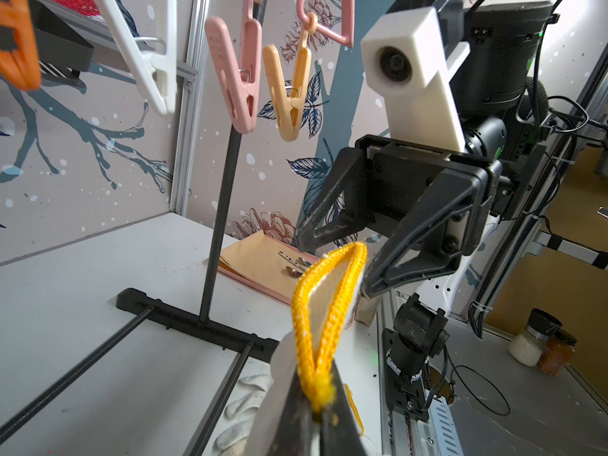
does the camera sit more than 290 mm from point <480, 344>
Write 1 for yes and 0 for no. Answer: 1
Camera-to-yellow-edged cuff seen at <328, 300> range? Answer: 99 mm
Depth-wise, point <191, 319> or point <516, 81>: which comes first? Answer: point <516, 81>
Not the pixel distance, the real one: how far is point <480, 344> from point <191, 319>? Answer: 723 mm
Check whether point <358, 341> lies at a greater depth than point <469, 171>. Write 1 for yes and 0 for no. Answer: 1
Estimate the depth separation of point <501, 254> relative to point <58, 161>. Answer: 112 mm
